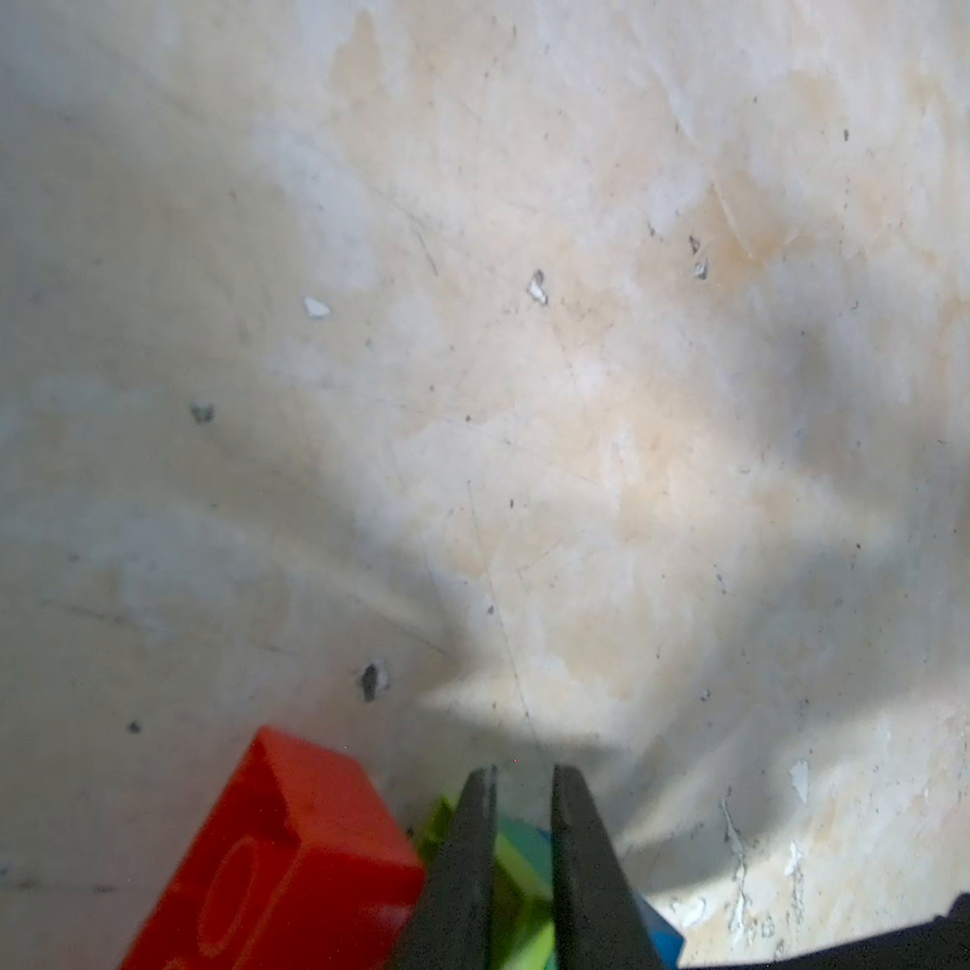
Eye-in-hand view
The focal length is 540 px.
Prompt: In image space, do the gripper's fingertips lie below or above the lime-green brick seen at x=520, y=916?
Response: above

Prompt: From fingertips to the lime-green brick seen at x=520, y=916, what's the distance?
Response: 3 cm

